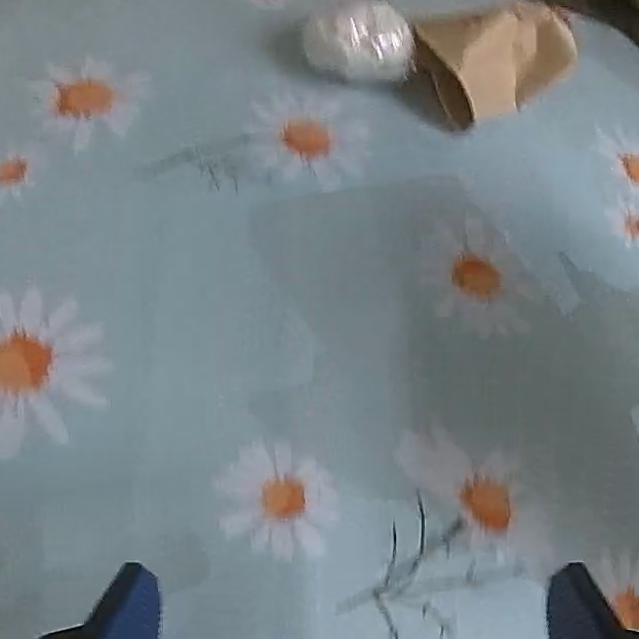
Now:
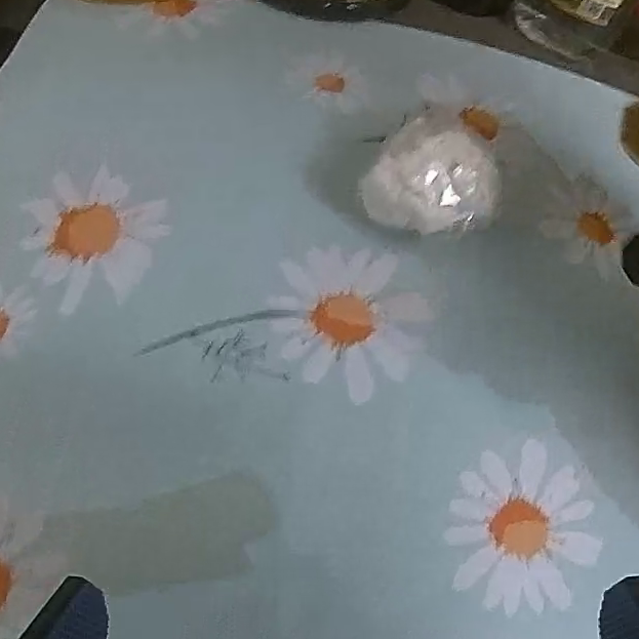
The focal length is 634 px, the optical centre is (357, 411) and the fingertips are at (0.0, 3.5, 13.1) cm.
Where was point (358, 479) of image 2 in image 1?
[340, 245]
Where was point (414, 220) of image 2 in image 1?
[351, 65]
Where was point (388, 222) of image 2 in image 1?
[330, 67]
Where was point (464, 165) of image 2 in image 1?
[383, 27]
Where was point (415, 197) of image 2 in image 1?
[350, 47]
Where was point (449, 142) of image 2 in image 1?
[371, 5]
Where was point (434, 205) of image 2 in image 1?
[365, 54]
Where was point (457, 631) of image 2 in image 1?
[445, 352]
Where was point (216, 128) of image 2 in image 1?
[177, 24]
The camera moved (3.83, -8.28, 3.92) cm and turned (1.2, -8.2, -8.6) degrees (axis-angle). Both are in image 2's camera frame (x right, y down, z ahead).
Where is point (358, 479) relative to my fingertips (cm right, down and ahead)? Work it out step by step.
Same point in image 1: (340, 245)
Lens distortion: small
Corrected for the turn = (340, 245) rotated by (-1.2, 8.2, 8.6) degrees = (455, 264)
Parallax in y = 264 − 479 = -215 px
Pixels from centre = 264 − 411 = -147 px
Depth = (focal length × move down − pixels from centre × move ahead) ÷ parallax = (634 × (-8.28) − (-147) × 3.92) ÷ (-215) = (-5249.52 − (-576.24)) ÷ (-215) = -4673.28 ÷ (-215) = 21.7 cm
Right of the camera = (x − centre x) × depth ÷ focal length = (358 − 357) × 21.7 ÷ 634 = 0.0 cm
Down from the camera = (y − centre y) × depth ÷ focal length = (479 − 411) × 21.7 ÷ 634 = 2.3 cm
Offset = (right, down, depth) − fingertips = (0.0, 2.3, 21.7) − (0.0, 3.5, 13.1) = (0.0, -1.2, 8.6) cm
Would closing now pinch that exact spot? no
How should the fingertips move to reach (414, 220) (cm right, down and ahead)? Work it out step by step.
Same point in image 1: (351, 65)
Lens distortion: too large to triangulate
Depth ≈ 21.7 cm
Right of the camera ≈ 2.0 cm
Down from the camera ≈ -6.8 cm
Offset = (right, down, depth) − fingertips = (2.0, -6.8, 21.7) − (0.0, 3.5, 13.1) = (2.0, -10.3, 8.6) cm
Would closing now pinch that exact spot? no
